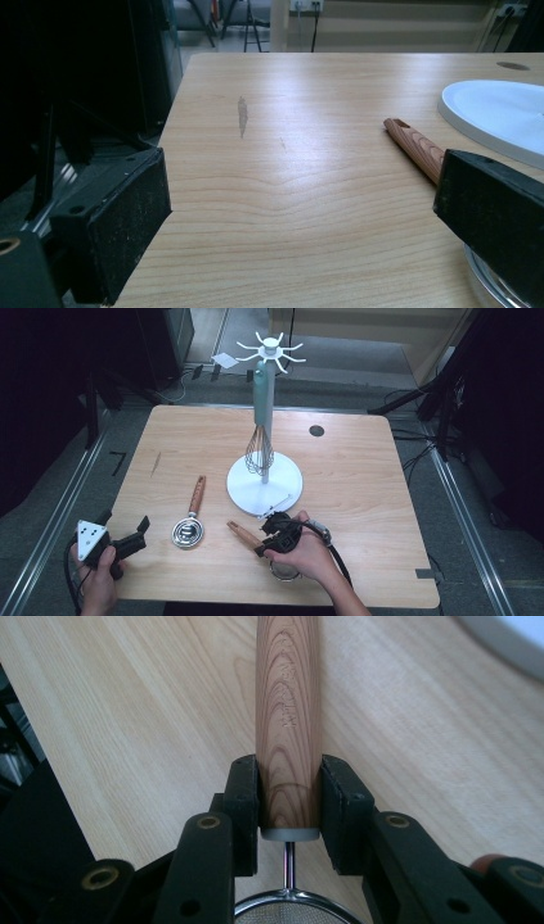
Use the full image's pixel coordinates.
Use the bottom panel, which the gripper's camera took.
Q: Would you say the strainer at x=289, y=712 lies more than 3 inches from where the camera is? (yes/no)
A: Yes
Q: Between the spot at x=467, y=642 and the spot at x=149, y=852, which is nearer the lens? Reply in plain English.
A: Checking the spot at x=149, y=852 against the spot at x=467, y=642, the one with less depth is the spot at x=467, y=642.
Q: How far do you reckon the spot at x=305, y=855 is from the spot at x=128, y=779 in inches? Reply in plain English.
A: The 3D distance between the spot at x=305, y=855 and the spot at x=128, y=779 comes to 3.9 inches.
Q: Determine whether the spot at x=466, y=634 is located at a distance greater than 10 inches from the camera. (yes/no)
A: No
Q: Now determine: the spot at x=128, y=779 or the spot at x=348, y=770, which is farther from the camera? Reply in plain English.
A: Between the spot at x=128, y=779 and the spot at x=348, y=770, the greater distance from the camera belongs to the spot at x=128, y=779.
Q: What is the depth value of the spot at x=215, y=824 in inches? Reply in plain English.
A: From the viewpoint of this photo, the spot at x=215, y=824 is 2.8 inches away.
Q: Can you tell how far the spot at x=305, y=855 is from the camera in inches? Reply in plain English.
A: Along the camera's viewing axis, the spot at x=305, y=855 is 4.6 inches out.
